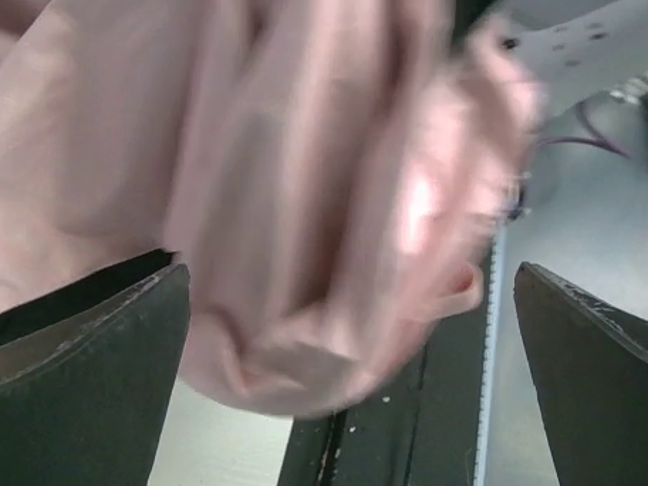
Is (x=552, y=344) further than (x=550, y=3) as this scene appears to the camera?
No

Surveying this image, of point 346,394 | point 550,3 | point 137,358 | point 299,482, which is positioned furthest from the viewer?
point 550,3

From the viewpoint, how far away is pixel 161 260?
17.2cm

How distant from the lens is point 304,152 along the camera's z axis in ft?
0.465

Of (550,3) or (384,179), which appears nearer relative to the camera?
(384,179)

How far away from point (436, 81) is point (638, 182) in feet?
2.127

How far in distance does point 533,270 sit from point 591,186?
58.2cm

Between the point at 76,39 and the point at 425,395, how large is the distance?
0.391 m

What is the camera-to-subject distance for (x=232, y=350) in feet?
0.530

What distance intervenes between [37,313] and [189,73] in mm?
86

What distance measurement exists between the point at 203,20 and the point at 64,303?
0.314ft

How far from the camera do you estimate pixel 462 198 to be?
0.163 meters

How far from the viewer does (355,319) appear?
0.142m

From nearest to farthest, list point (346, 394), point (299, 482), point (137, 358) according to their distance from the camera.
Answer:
point (137, 358)
point (346, 394)
point (299, 482)

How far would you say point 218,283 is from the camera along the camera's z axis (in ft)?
0.532

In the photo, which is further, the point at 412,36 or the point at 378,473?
the point at 378,473

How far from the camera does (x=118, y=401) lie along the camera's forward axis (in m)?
0.110

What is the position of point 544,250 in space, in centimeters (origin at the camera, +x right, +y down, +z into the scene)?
(23.5, 0.8, 57.7)

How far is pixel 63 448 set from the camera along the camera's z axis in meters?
0.091

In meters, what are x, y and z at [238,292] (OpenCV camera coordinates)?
(-0.024, 0.014, 0.159)

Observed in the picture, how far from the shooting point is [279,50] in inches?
5.43

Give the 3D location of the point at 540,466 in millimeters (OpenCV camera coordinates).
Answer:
(188, 193, 478)

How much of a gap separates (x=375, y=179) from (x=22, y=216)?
0.346 ft
